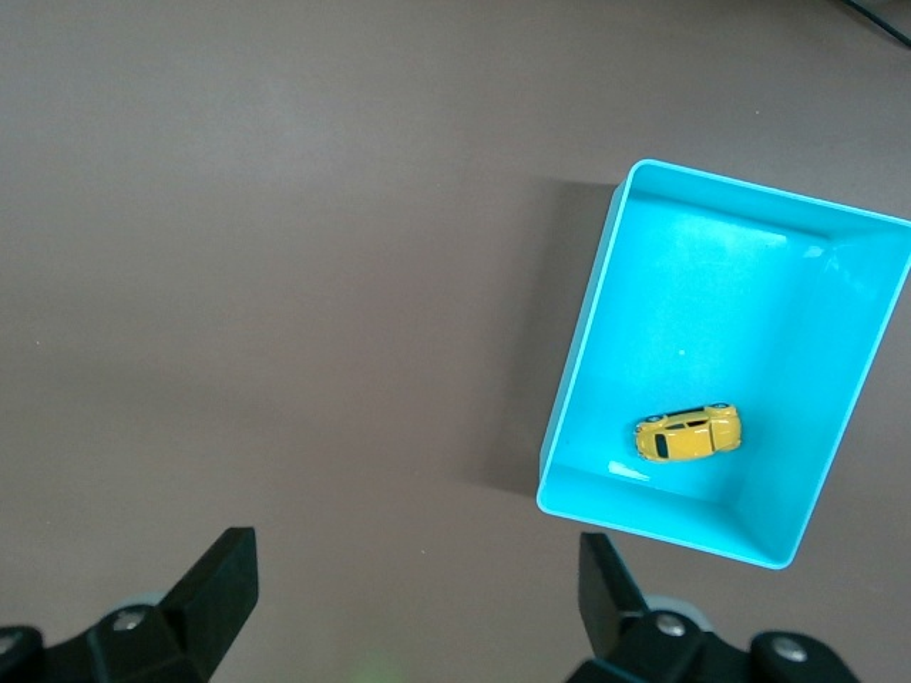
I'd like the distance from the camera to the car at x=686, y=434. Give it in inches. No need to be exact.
21 in.

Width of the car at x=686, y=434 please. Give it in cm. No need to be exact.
5 cm.

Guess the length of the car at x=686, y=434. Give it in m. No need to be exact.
0.10 m.

